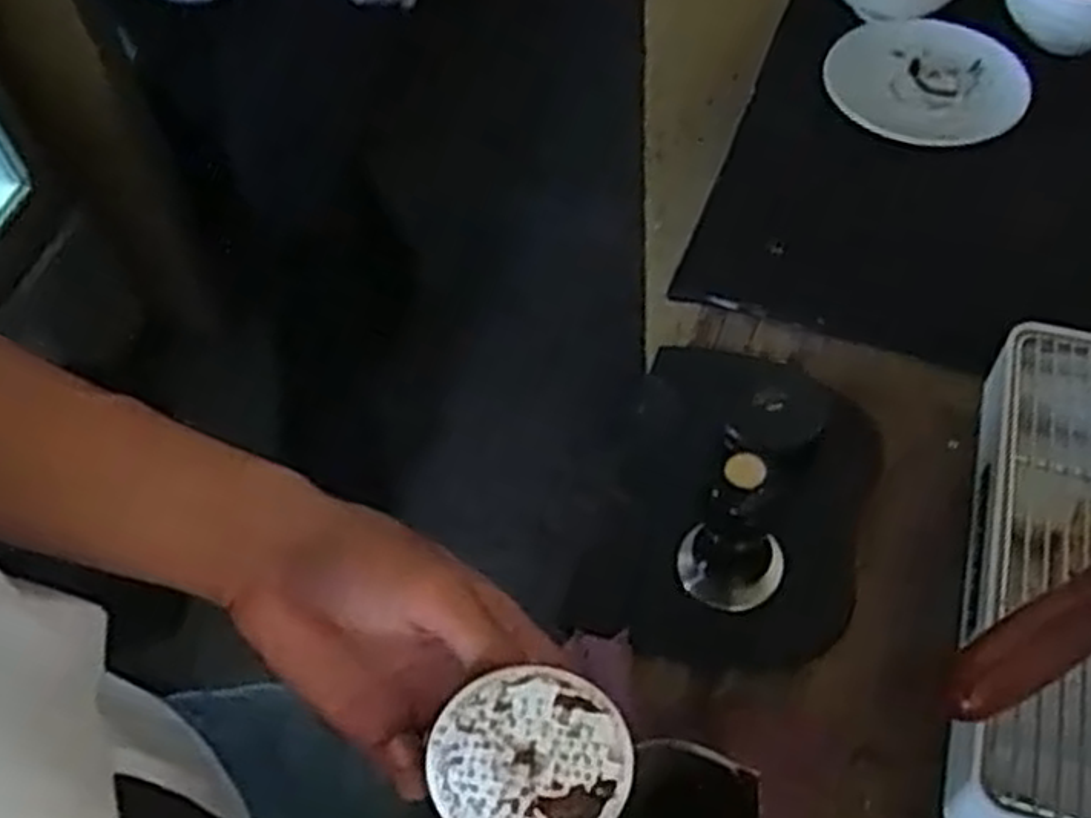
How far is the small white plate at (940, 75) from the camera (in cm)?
84.3
